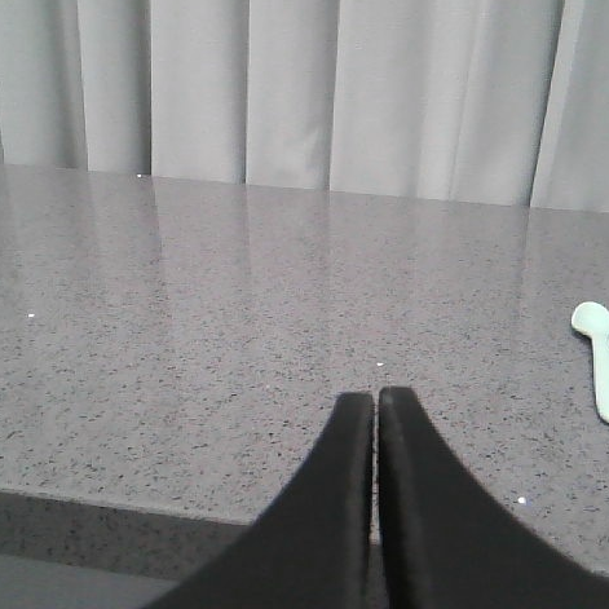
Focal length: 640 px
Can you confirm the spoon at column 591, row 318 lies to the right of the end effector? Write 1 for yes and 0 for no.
1
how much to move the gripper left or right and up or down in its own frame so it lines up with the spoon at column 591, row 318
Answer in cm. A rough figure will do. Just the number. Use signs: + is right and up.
17, -13
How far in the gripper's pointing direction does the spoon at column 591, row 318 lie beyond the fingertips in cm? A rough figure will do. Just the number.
32
